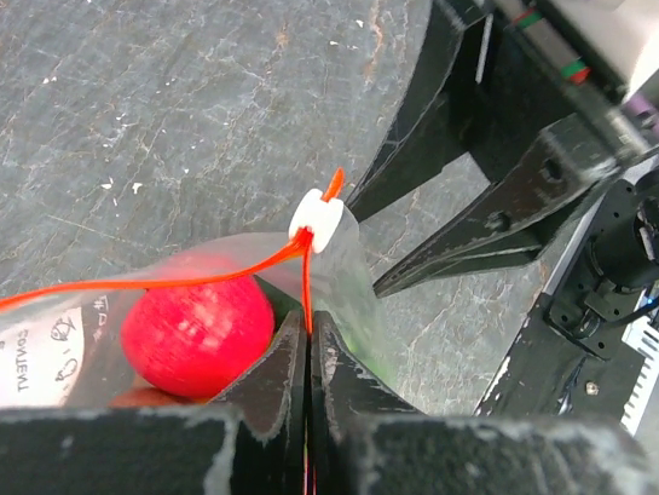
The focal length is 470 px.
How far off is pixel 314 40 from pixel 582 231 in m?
0.345

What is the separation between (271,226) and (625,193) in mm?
371

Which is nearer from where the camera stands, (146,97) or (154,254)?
(154,254)

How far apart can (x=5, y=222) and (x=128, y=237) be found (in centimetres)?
10.0

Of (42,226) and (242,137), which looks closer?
(42,226)

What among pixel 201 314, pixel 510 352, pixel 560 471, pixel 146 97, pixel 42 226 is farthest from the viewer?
pixel 146 97

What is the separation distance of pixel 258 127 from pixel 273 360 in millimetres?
391

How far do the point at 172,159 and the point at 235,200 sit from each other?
0.231 ft

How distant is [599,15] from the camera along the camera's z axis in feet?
0.458

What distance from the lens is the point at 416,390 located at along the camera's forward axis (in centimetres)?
39.1

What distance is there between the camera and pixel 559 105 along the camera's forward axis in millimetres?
153

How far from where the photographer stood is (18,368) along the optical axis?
342mm

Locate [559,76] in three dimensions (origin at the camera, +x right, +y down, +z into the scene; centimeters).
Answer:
(7.1, -5.3, 14.9)

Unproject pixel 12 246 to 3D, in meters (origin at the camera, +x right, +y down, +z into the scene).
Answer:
(-0.258, -0.001, 0.373)

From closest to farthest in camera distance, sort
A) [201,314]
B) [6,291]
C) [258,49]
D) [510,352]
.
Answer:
[201,314]
[6,291]
[510,352]
[258,49]

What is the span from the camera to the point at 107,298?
372mm

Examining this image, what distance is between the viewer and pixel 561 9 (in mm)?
150

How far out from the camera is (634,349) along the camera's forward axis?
0.442 m

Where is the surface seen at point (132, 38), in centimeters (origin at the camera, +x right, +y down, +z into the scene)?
(-20.0, -21.2, 47.5)

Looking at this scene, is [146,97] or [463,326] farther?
[146,97]

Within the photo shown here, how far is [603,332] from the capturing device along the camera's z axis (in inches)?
17.08

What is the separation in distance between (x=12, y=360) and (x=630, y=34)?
1.349ft

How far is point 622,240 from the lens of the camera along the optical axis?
422 mm
